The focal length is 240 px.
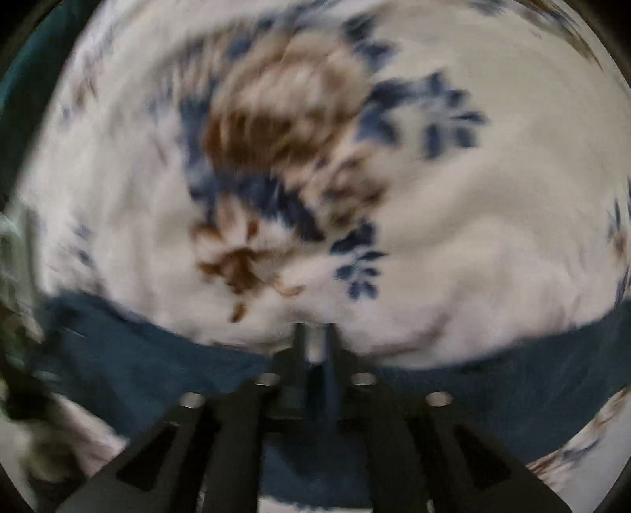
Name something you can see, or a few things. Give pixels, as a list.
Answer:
- jeans (136, 367)

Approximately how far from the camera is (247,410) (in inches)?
2.46

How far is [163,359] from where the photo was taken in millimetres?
128

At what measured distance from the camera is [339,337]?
10.9 cm

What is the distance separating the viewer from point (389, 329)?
11.2 cm

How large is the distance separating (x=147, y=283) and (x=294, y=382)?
0.403ft

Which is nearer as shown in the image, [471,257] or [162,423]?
[162,423]

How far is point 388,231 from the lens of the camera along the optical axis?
0.334 ft

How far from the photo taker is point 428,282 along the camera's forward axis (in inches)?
4.06

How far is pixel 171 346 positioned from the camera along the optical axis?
137 millimetres

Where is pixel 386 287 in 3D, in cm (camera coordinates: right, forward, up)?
(3.2, 10.7, -1.4)

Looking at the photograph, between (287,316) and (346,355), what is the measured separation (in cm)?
4.1

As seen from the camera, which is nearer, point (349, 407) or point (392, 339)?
point (349, 407)

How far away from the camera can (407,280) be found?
0.105 meters

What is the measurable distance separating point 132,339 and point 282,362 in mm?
130

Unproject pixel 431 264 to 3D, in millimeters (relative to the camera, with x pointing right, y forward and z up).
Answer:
(52, 101, -3)

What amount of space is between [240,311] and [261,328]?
0.016 meters

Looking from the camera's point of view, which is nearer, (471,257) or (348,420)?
(348,420)
